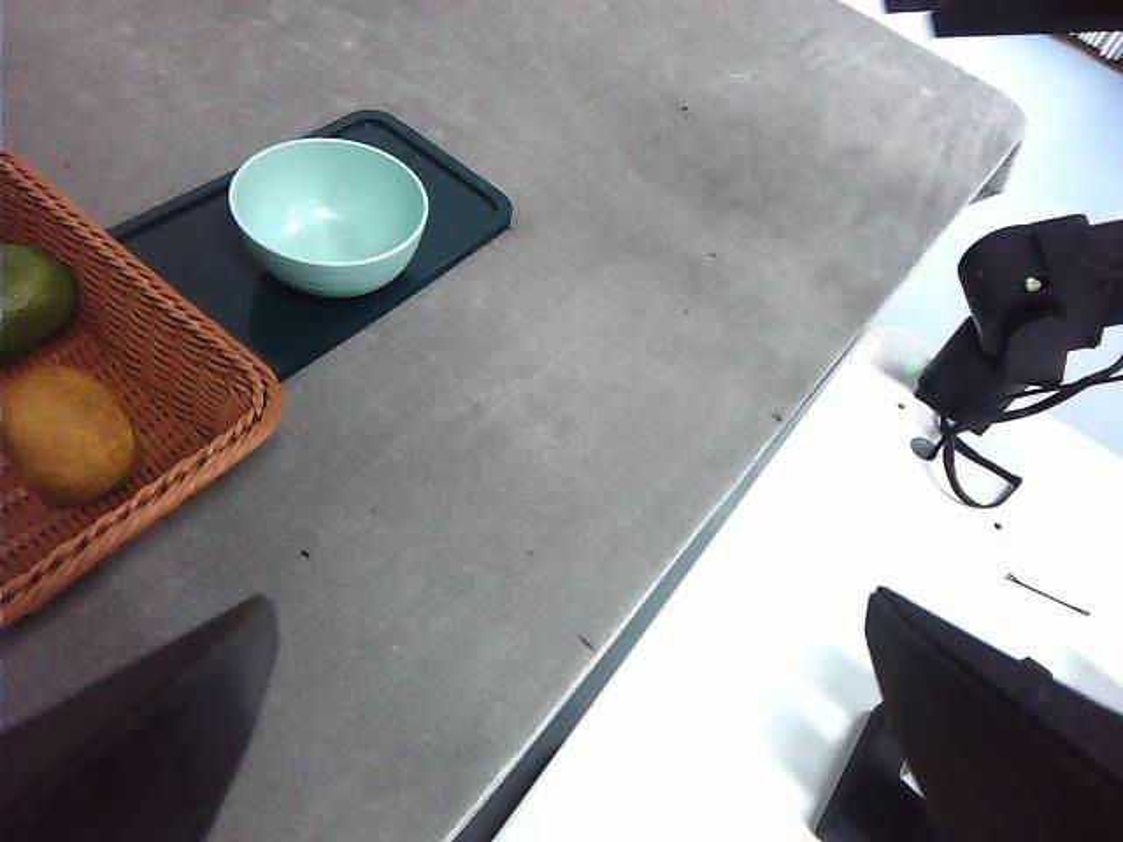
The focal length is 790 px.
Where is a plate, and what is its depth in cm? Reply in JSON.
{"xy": [448, 195], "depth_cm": 61.5}
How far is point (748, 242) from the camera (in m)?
0.659
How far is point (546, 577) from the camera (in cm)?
44.8
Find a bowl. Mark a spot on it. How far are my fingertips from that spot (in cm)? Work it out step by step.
Where the fingertips would meet: pixel (581, 613), depth ≈ 12.3 cm
Bowl: pixel (329, 211), depth ≈ 55.9 cm
Ahead = object depth − fingertip depth = 55.9 − 12.3 = 43.6 cm
Right of the fingertips ≈ -17.3 cm
Down from the fingertips ≈ -17.7 cm
Straight-line distance = √(ahead² + right² + down²) = √(43.6² + (-17.3)² + (-17.7)²) = 50.1 cm
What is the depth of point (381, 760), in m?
0.376
